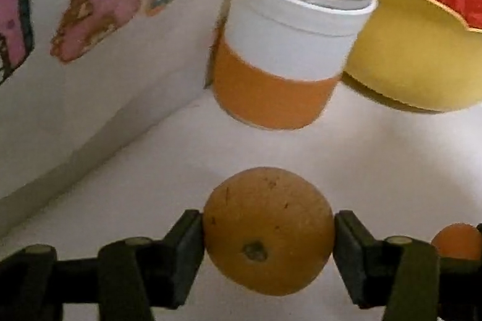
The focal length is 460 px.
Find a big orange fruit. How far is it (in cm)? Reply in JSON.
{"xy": [269, 229], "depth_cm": 14.3}
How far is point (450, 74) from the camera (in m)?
0.305
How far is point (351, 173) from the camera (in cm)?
27.5
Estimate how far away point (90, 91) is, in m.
0.178
